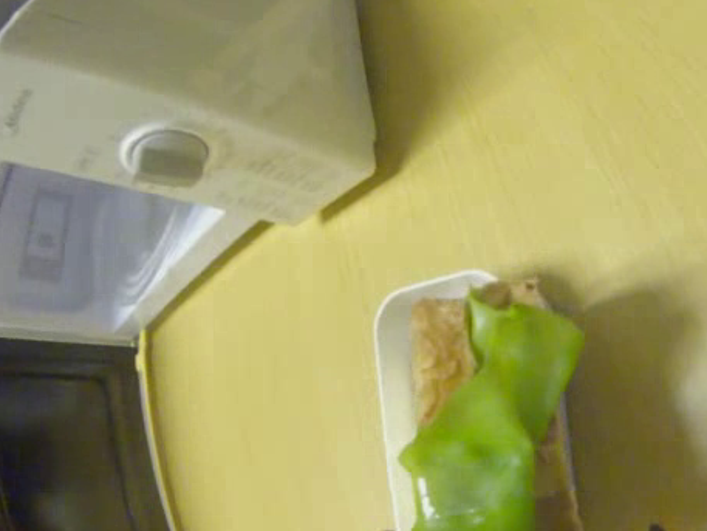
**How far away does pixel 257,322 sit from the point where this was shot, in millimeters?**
About 389mm from the camera.

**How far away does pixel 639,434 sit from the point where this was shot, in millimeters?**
About 169mm from the camera.

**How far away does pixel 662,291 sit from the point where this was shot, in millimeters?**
About 177mm from the camera.

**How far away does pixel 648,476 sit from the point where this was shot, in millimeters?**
About 160mm from the camera.

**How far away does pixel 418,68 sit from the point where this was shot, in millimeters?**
About 324mm from the camera.

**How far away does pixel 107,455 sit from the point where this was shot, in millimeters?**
About 471mm from the camera.

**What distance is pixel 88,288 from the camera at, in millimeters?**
Looks like 539mm.

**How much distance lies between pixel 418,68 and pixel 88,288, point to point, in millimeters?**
That's roughly 455mm.

